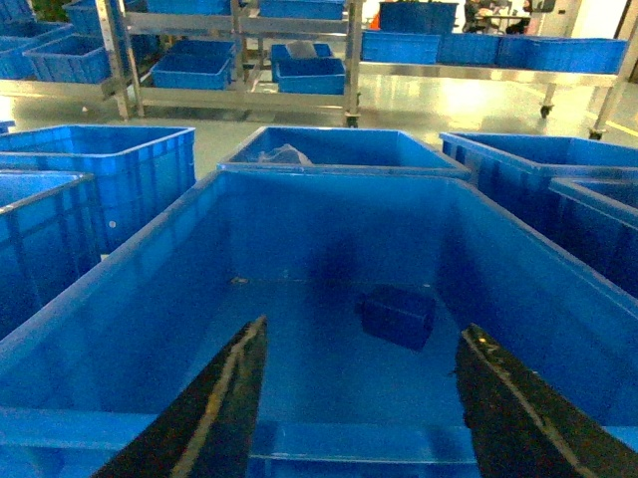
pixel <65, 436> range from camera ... 0.131 m.
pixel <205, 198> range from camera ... 0.435 m.
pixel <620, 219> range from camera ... 0.405 m.
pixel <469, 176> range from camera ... 0.548 m.
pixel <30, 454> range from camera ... 0.139 m.
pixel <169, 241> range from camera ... 0.331 m.
